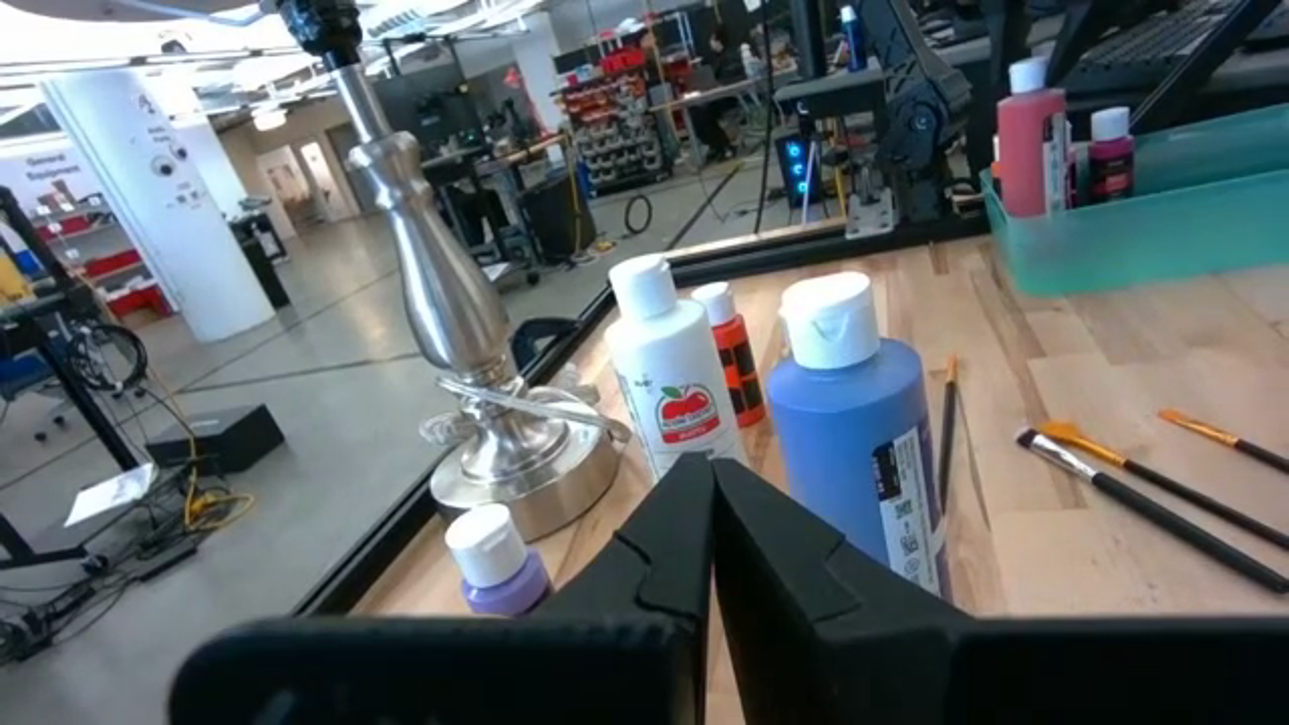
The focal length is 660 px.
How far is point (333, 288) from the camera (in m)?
4.436
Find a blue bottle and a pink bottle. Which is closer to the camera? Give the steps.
Blue bottle: at (856, 444), depth ≈ 20.8 cm
Pink bottle: at (1028, 148), depth ≈ 52.3 cm
Compare the depths: 20.8 < 52.3
Closer: blue bottle
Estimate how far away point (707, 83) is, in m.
4.267
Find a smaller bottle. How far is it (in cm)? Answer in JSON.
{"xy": [1108, 154], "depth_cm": 53.5}
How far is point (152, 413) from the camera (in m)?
3.086
